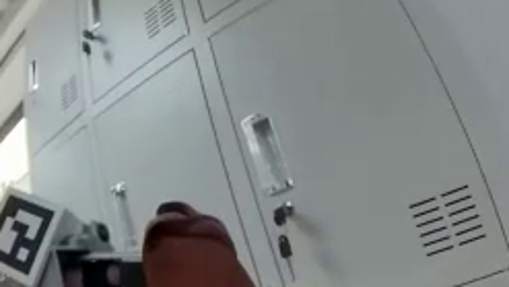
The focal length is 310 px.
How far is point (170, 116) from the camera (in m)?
0.465
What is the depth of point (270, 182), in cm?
38.6
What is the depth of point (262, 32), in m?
0.416
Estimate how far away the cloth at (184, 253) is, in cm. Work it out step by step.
True size ≈ 6.5 cm
Edge pixels: (142, 263), (231, 243)
Size in the image = √((231 - 142)² + (263 - 243)²) = 91 px
Distance = focal length · true size / size in the image = 310 · 6.5 / 91 = 22.1 cm
